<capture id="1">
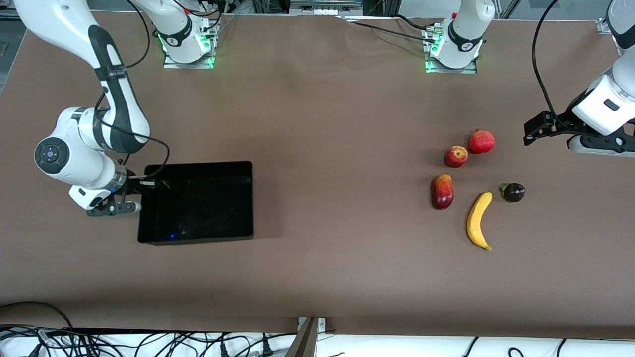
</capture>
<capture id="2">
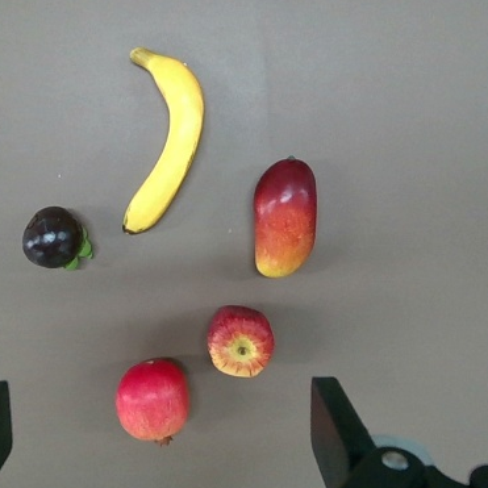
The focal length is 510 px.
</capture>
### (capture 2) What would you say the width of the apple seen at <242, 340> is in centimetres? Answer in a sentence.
For the apple seen at <242, 340>, the width is 6.6 centimetres.

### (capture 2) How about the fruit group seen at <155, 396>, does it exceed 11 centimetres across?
nope

